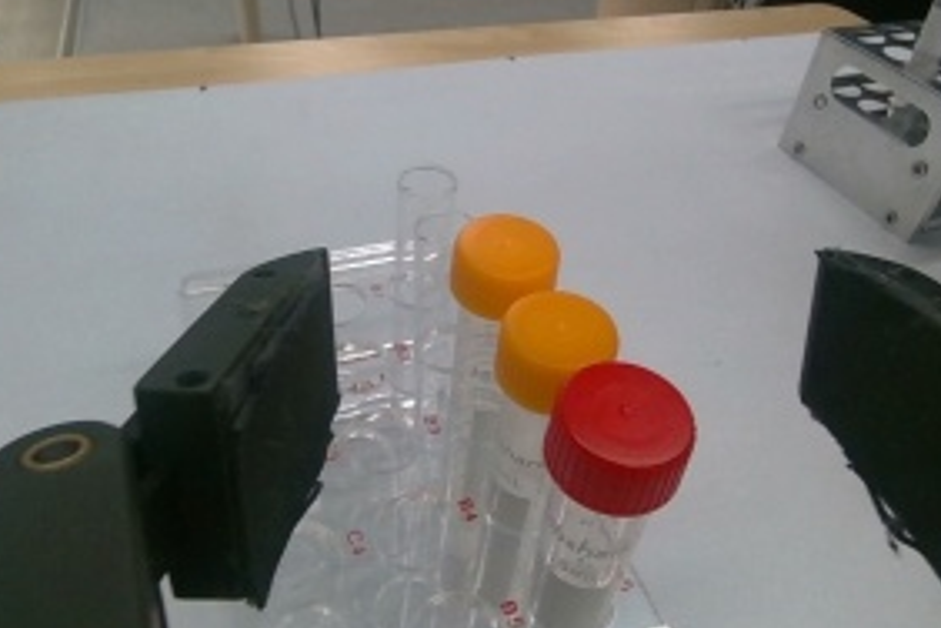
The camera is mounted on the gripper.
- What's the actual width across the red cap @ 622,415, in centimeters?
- Close to 2.0 cm.
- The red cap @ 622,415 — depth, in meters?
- Roughly 0.104 m.
